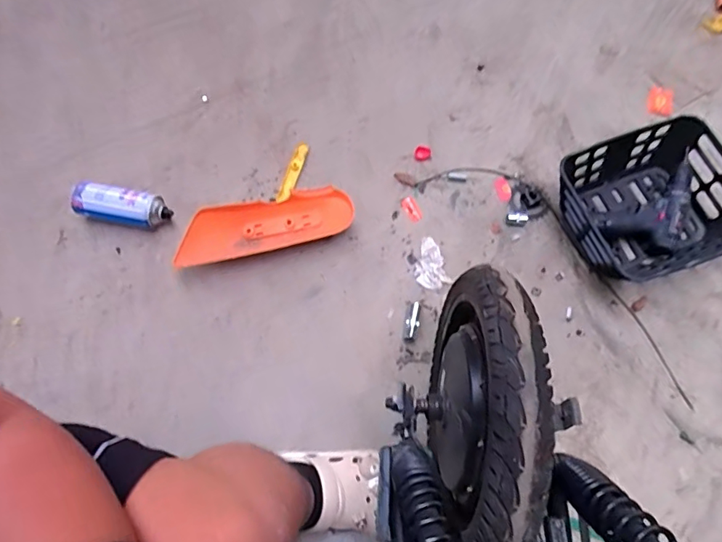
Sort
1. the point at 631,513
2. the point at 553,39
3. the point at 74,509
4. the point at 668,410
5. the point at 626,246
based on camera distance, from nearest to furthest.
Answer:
the point at 74,509 → the point at 631,513 → the point at 668,410 → the point at 626,246 → the point at 553,39

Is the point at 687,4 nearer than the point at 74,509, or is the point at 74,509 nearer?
the point at 74,509

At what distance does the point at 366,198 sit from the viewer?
97.1 cm

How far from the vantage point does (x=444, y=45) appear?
1.11 m

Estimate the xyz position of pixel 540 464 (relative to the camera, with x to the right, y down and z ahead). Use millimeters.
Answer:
(171, 184, 458)

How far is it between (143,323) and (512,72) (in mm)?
958

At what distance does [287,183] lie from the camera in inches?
37.51

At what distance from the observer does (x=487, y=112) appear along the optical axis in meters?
1.07

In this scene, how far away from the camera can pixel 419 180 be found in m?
0.99

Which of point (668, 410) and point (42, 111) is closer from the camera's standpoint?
point (668, 410)

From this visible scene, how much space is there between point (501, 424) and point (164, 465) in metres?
0.31

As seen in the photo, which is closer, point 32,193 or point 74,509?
point 74,509

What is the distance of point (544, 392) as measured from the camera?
477mm

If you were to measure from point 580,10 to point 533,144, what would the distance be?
1.505 ft

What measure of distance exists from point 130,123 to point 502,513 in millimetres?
957

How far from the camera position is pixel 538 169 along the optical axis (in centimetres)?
101.8

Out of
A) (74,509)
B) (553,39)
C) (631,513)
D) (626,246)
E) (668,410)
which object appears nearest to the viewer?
(74,509)

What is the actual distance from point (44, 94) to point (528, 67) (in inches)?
41.35

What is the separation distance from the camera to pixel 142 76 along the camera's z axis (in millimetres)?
955

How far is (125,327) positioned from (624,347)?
92.0 centimetres

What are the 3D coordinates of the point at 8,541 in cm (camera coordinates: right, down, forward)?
(-17.3, 13.3, 23.6)

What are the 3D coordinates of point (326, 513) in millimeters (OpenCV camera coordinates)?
(-51, 355, 704)

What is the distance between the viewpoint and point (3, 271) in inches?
34.96
